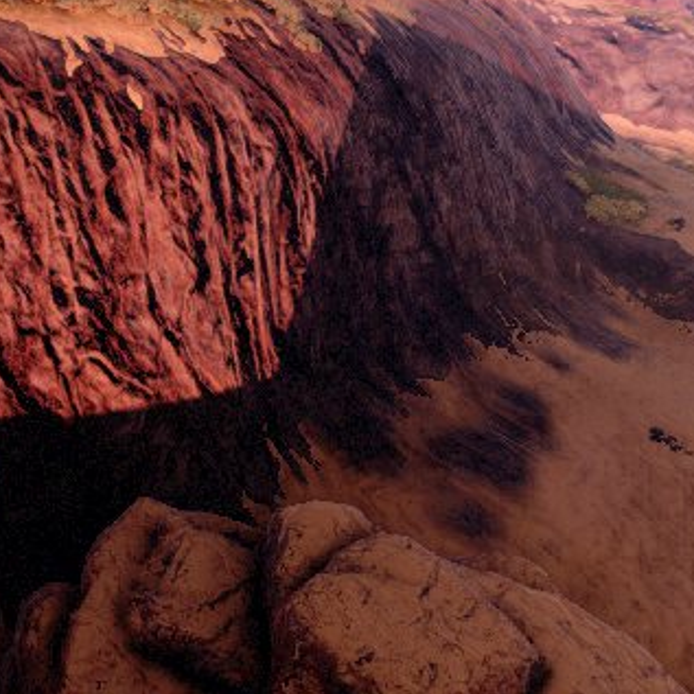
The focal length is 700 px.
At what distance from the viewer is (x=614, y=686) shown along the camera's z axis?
18.4 ft

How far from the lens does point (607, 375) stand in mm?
14129

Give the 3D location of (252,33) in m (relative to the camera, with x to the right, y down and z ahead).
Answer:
(-1.42, -4.73, 9.94)

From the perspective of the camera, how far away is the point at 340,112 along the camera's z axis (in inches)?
420

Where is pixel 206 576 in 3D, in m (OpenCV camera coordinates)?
(-1.04, 1.60, 5.17)

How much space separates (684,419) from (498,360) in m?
3.16

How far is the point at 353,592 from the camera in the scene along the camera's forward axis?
4962 millimetres

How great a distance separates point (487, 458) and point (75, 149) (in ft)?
22.9

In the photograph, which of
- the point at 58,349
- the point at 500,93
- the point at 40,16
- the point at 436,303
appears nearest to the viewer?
the point at 58,349

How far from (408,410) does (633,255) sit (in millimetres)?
9989

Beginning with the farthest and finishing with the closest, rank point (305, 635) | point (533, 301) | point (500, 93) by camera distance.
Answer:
point (500, 93) > point (533, 301) > point (305, 635)

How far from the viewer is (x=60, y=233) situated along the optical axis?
6.73 m

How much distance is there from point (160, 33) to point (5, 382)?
5.11 meters

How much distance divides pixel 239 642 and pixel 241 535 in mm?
1284

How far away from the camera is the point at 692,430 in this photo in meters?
13.1

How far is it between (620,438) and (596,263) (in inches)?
269

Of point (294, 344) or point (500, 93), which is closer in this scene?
point (294, 344)

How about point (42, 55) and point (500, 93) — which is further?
point (500, 93)

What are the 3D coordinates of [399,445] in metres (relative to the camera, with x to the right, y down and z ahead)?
(0.61, 1.25, 10.06)

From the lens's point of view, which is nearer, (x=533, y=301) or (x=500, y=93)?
(x=533, y=301)

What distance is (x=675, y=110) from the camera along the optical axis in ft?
114

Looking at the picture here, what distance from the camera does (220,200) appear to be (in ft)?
27.1

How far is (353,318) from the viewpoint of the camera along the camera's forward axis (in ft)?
35.6
